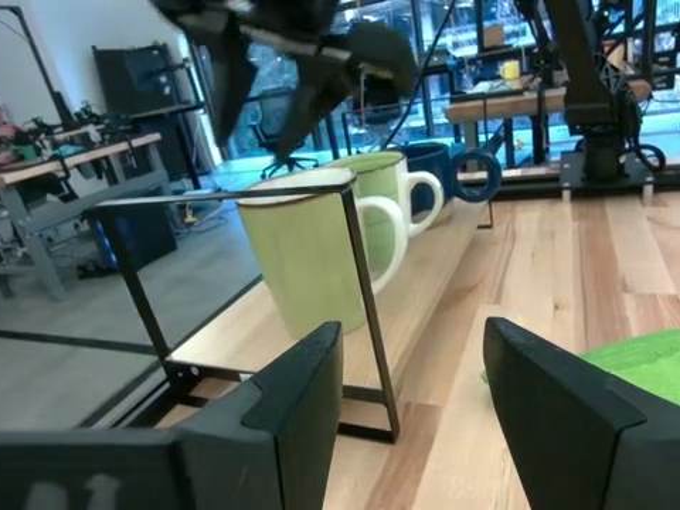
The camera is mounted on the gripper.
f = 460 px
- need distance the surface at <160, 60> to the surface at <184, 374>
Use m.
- 4.694m.
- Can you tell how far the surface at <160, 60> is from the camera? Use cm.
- 439.9cm.
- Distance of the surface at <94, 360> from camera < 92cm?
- Nope.
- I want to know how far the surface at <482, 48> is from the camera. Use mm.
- 3381mm.
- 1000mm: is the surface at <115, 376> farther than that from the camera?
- Yep.
